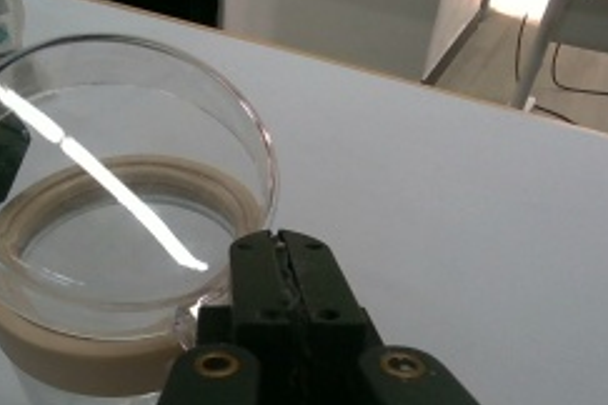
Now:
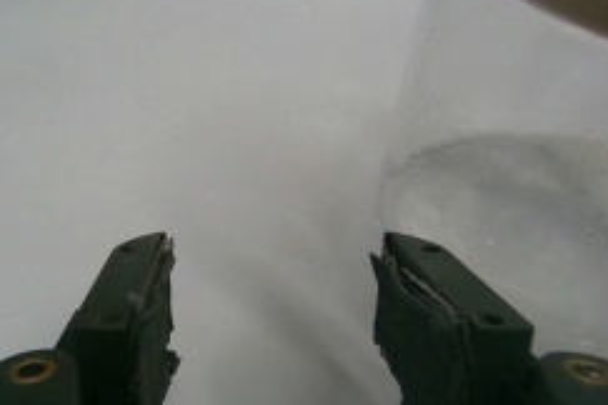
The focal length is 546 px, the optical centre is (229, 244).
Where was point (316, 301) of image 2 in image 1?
out of view
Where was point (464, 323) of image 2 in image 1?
on the gripper
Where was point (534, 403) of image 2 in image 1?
on the gripper
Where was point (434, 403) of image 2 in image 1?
on the gripper
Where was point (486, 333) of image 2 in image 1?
on the gripper
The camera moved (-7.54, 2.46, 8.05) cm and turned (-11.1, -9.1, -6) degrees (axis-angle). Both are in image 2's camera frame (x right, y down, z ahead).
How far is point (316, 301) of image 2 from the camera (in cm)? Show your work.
In image 1: out of view, so can't triangulate
Depth by eye: about 13.5 cm
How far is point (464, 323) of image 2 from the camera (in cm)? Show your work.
In image 1: it moves with the camera, so can't triangulate
Depth by eye: about 7.2 cm
